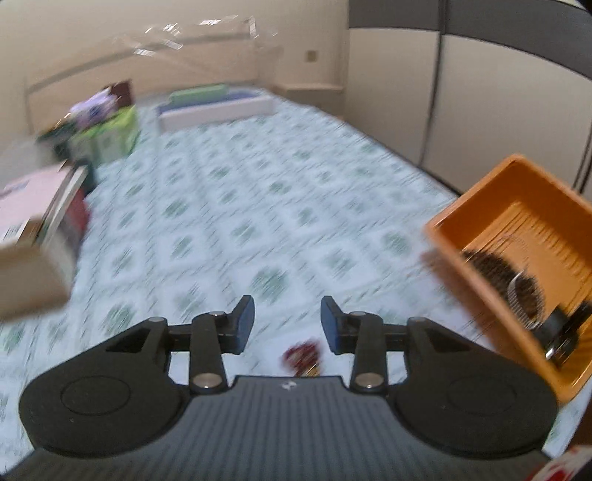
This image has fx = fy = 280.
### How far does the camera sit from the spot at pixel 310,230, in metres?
0.360 m.

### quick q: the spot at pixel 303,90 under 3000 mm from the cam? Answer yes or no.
Yes.

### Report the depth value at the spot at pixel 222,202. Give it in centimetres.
41.3 cm.

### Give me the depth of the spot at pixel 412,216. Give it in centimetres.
38.9 cm.

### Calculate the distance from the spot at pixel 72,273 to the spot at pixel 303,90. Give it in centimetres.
160.8 cm.

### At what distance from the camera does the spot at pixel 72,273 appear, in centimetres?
28.2 cm.

